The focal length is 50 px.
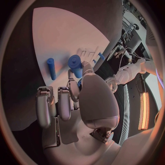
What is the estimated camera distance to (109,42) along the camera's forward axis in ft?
0.804

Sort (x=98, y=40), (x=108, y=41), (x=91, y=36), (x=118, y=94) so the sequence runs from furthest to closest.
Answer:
(x=118, y=94), (x=108, y=41), (x=98, y=40), (x=91, y=36)

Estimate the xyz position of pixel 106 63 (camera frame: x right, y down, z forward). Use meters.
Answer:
(1.327, -0.805, 2.153)

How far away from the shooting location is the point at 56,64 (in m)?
0.101

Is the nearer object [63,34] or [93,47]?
[63,34]

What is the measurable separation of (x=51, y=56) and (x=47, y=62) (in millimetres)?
15

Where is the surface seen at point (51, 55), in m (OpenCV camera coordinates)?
(-0.060, -0.044, 0.075)

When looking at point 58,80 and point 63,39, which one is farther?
point 58,80

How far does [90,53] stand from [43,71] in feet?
0.476

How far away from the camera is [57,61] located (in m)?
0.099

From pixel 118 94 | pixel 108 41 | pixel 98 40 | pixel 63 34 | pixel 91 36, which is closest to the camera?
pixel 63 34

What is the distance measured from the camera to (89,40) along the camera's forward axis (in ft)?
0.393

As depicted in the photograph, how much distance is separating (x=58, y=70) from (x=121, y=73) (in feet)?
1.262

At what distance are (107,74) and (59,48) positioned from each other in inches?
78.83

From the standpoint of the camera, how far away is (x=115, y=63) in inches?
81.10

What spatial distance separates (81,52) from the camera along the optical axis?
121 mm

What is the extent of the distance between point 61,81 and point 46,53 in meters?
0.119

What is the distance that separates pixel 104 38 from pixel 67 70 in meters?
0.207

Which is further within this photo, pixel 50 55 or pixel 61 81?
pixel 61 81

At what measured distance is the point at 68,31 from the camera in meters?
0.065

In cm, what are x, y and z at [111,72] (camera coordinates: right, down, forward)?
(152.4, -42.6, 204.1)

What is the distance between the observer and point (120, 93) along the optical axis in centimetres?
174.4

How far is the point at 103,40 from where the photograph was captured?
174 mm
